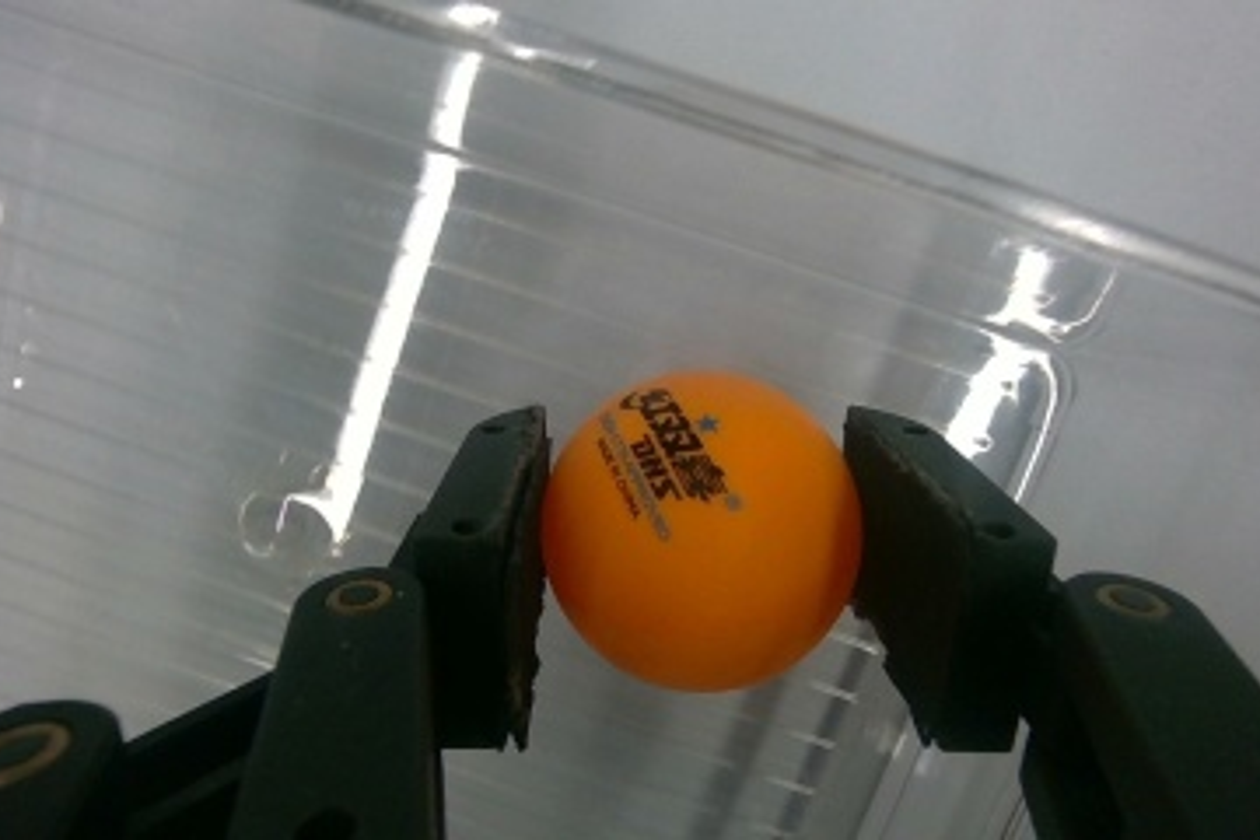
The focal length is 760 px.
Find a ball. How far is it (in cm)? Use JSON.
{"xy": [701, 530], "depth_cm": 7.9}
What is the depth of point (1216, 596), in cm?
13.8
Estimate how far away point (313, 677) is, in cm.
5.7
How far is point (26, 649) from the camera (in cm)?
16.2
